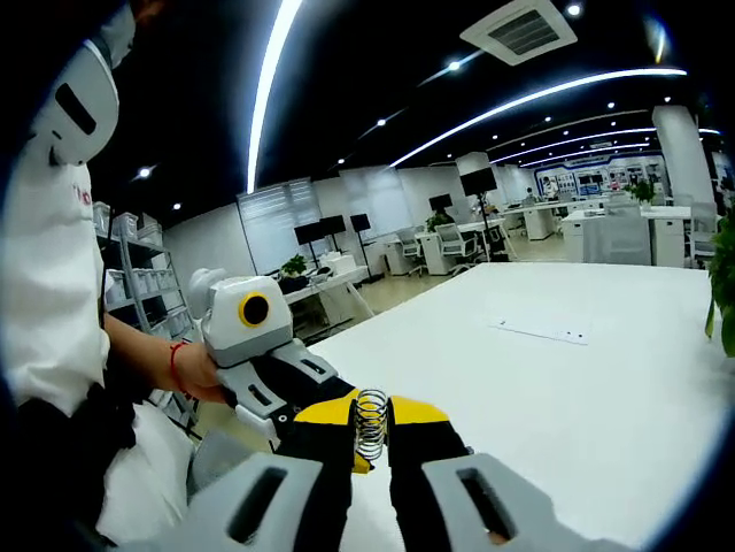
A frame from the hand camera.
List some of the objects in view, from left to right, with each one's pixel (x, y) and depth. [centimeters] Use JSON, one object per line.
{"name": "white window blind", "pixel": [270, 215], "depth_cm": 437.4}
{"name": "black monitor", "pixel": [307, 234], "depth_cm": 442.4}
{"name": "black monitor", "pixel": [331, 225], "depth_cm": 467.6}
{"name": "black monitor", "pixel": [360, 222], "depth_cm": 496.4}
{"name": "white window blind", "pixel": [378, 192], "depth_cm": 535.9}
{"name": "white office chair", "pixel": [411, 248], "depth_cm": 460.1}
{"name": "black monitor", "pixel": [438, 202], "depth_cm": 560.8}
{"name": "white office chair", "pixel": [453, 243], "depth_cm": 368.5}
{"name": "black monitor", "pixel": [474, 183], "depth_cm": 322.8}

